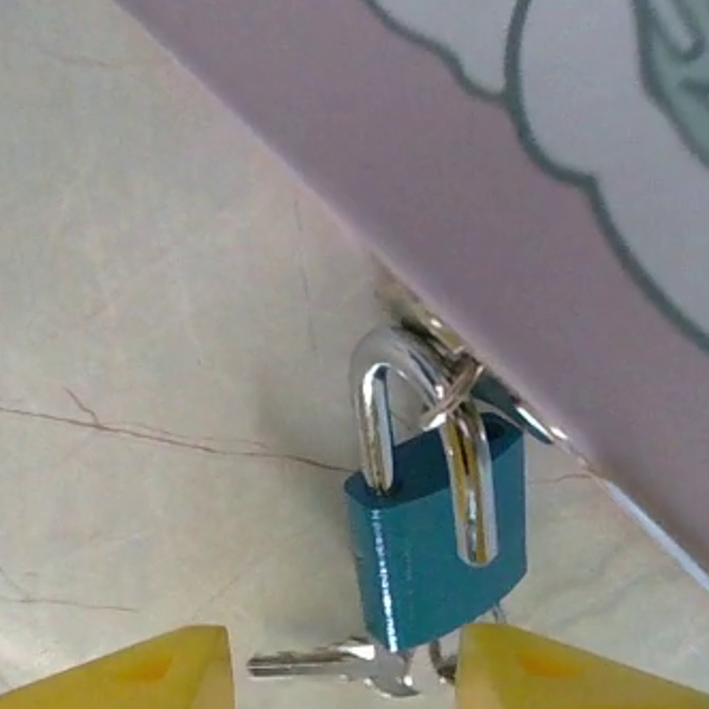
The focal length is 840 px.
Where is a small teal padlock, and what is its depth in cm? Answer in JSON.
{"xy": [436, 500], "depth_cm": 11.1}
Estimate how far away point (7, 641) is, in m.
0.128
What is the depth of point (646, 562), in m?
0.124
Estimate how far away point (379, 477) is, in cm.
11.3
